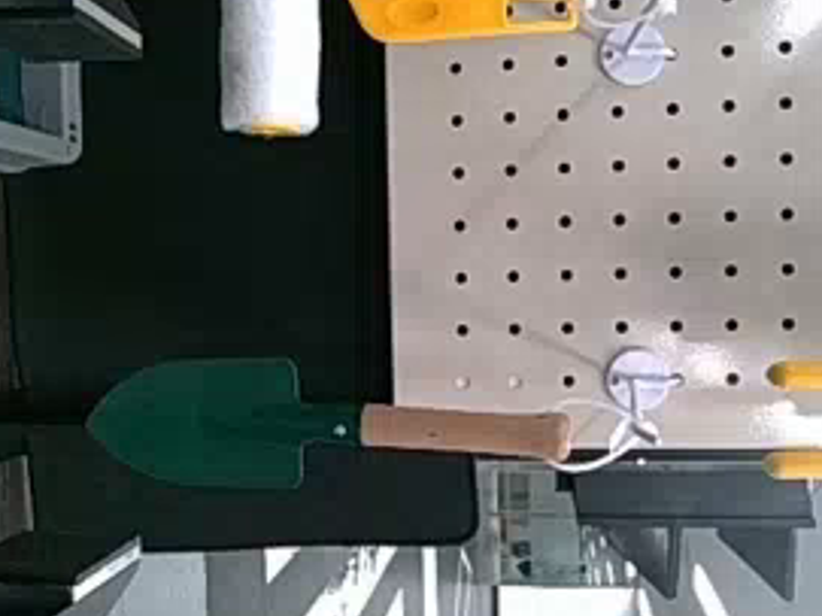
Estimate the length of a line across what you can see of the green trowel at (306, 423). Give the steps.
Physical size ≈ 21.1 cm
Edges: (89, 423), (568, 423)
Apparent size = 568 - 89 = 479 px
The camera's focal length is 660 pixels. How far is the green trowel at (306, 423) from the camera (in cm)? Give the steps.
Distance = focal length * physical size / apparent size = 660 * 21.1 / 479 = 29.1 cm
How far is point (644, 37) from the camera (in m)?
0.345
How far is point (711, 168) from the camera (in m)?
0.345
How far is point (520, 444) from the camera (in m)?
0.272
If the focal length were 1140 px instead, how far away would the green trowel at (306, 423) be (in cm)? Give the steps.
Distance = focal length * physical size / apparent size = 1140 * 21.1 / 479 = 50.2 cm
